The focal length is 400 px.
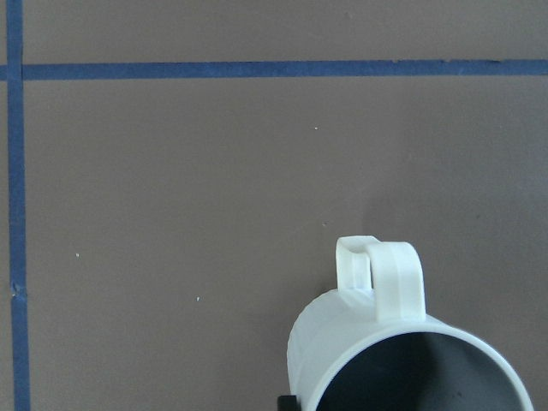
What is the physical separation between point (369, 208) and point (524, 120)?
11.2cm

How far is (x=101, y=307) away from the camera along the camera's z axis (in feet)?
0.81

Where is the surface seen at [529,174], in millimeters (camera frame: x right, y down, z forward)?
(161, -21, 250)

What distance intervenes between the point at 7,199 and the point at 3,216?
0.01m

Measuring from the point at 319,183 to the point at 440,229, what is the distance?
0.08 meters

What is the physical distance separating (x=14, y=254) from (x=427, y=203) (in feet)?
0.85

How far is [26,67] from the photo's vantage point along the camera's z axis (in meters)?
0.24

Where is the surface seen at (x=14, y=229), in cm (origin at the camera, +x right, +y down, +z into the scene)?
(-16.1, 1.3, 24.5)

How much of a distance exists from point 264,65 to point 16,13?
0.16m

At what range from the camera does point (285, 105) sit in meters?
0.25

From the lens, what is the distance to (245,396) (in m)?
0.25

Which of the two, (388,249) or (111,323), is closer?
(388,249)

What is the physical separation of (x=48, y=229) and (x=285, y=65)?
7.03 inches

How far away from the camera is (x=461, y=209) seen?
0.25 metres

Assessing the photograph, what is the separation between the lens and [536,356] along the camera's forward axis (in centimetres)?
25.1

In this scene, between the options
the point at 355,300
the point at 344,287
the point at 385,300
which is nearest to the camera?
the point at 385,300

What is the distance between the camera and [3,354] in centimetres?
24.5

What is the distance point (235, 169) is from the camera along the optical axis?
0.25 metres

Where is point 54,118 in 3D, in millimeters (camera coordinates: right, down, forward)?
(-136, -55, 245)

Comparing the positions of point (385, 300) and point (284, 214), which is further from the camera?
point (284, 214)

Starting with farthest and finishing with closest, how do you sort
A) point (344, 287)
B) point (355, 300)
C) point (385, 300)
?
point (344, 287), point (355, 300), point (385, 300)

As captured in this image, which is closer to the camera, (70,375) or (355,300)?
(355,300)

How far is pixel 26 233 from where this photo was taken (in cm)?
24.5
